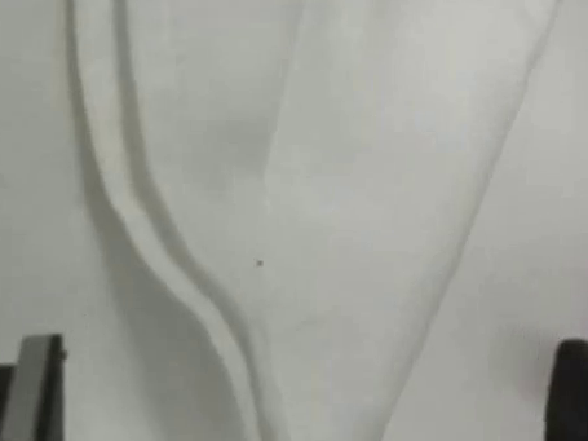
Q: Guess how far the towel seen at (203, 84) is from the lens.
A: 22.2cm.
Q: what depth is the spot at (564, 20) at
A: 30.4cm.
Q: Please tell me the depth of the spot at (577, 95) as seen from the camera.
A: 30.3cm.
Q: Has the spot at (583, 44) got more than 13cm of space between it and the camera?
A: Yes.
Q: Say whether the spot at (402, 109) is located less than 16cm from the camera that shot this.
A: No.
